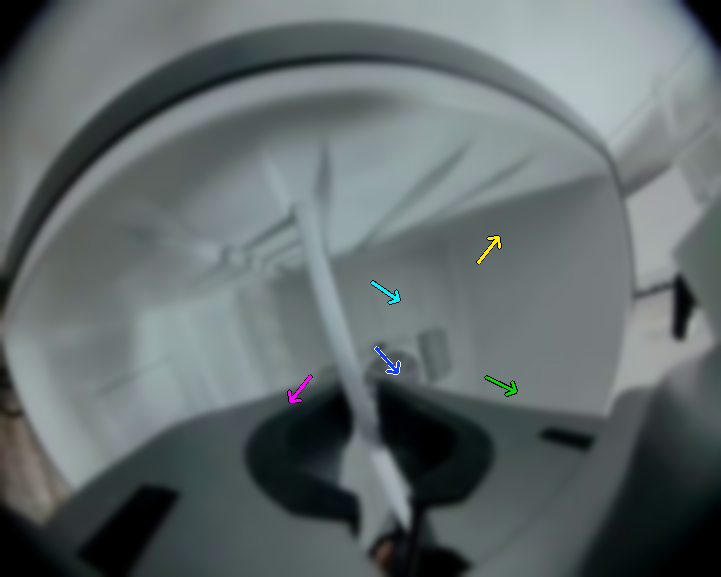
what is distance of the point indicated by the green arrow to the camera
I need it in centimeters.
roughly 19.0 cm
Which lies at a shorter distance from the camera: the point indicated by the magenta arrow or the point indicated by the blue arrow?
the point indicated by the magenta arrow
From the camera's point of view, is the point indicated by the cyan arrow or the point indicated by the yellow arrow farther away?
the point indicated by the cyan arrow
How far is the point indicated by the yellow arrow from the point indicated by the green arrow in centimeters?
roughly 20.8 cm
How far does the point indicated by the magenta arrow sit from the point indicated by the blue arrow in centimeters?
roughly 21.6 cm
